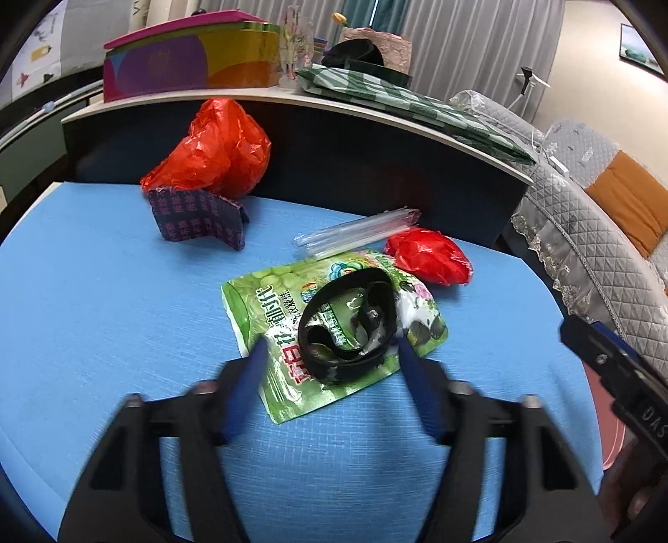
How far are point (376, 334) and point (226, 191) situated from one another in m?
0.141

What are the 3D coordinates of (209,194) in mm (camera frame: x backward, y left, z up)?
(-147, 81, 51)

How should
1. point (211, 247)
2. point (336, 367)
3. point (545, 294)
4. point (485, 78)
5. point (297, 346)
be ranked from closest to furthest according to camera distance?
point (336, 367) < point (297, 346) < point (211, 247) < point (545, 294) < point (485, 78)

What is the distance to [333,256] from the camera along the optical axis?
7.17 inches

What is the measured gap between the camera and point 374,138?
0.629 feet

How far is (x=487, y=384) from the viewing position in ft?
0.472

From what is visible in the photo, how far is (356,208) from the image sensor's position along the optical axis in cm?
24.0

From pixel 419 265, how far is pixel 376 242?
50 mm

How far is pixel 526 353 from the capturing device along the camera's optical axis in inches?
6.65

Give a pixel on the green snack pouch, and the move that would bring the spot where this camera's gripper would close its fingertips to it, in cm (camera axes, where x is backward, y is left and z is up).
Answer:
(266, 317), offset (-1.7, 4.0, 0.8)

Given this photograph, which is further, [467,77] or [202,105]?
[467,77]

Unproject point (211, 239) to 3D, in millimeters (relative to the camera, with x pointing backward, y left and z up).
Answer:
(-187, 98, 26)

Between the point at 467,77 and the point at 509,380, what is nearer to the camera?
the point at 509,380

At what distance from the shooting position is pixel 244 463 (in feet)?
0.299

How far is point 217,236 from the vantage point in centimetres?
18.5

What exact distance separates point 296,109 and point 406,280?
15.9 cm

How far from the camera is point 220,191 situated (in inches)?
6.45

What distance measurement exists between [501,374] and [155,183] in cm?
32.5
